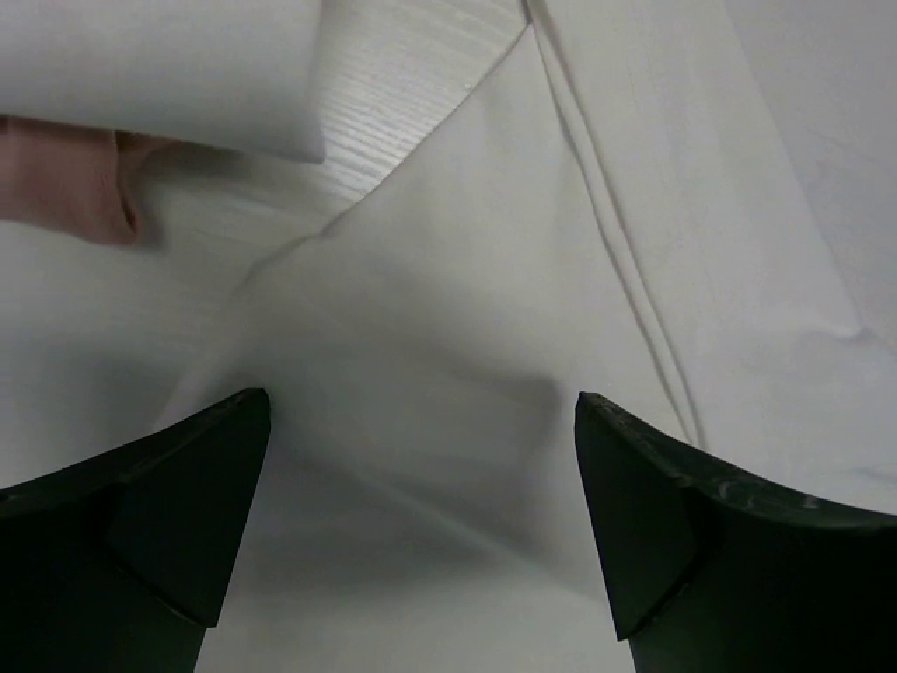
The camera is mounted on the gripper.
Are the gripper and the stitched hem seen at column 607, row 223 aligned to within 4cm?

No

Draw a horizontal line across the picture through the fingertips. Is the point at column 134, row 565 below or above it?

Below

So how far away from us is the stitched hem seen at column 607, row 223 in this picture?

15.9cm

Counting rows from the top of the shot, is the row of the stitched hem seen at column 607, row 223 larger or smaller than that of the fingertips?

Smaller

